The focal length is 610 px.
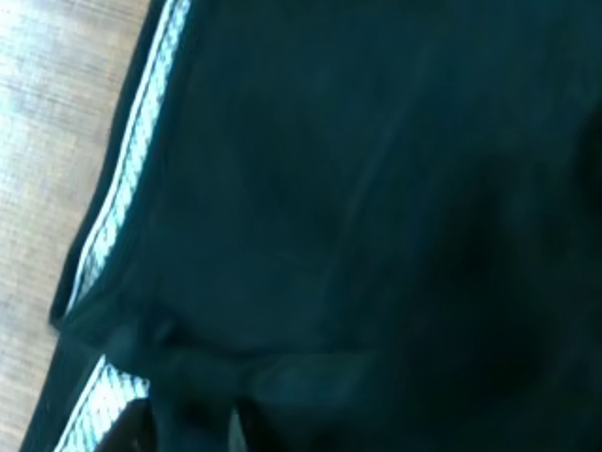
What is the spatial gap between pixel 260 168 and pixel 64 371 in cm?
7.1

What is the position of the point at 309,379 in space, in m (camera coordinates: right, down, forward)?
(0.001, 0.038, 0.154)

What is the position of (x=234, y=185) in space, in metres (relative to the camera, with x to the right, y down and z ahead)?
(-0.017, -0.010, 0.146)

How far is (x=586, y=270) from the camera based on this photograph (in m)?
0.159

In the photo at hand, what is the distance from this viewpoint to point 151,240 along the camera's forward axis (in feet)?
0.476

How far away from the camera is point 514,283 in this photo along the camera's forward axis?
0.157 meters

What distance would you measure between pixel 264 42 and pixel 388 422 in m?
0.097

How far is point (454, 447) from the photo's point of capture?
0.160 meters

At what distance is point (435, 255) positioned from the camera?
0.506 ft

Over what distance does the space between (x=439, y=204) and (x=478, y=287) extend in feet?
0.074

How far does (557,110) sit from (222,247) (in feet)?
0.278

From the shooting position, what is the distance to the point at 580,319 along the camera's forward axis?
16.1 cm

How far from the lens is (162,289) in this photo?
0.481ft

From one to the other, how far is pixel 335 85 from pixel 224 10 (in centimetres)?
3.1

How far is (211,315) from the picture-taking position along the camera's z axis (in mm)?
149

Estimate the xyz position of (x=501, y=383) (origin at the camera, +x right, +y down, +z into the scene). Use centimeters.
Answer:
(4.8, 3.8, 16.0)

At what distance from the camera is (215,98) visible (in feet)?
0.470

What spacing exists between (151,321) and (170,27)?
71 millimetres
